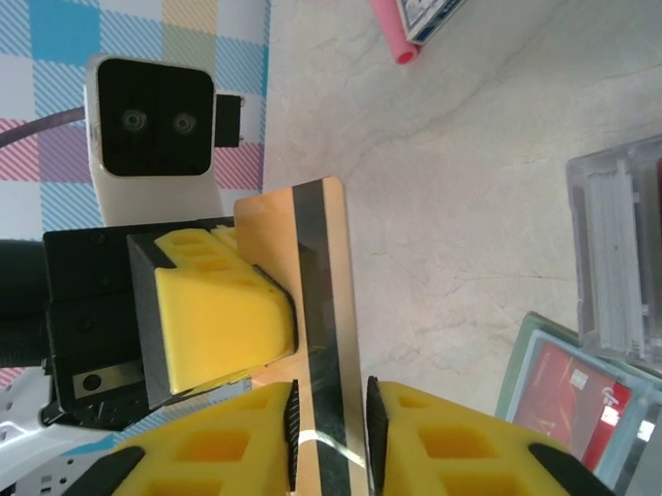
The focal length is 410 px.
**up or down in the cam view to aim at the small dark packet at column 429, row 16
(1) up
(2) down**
1

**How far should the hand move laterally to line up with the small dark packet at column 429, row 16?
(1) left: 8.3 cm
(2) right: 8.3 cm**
2

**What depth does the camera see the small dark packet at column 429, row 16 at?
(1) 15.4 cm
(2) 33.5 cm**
2

